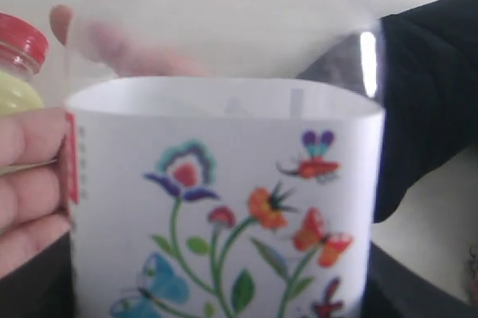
1. How much should the hand move in the plane perpendicular to the gripper's axis to point right at the red cap?
Left by 12.3 centimetres, up by 4.4 centimetres
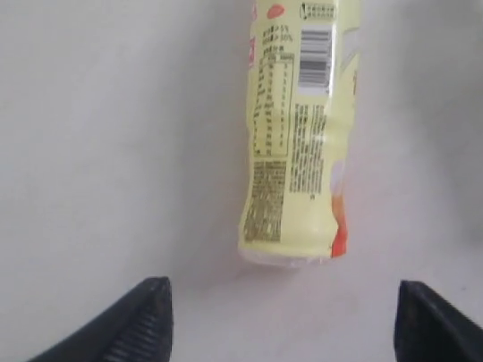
2. How much should the hand move in the plane perpendicular to the gripper's axis to point right at the bottle @ (305, 55)?
Right by 1.0 centimetres, up by 5.9 centimetres
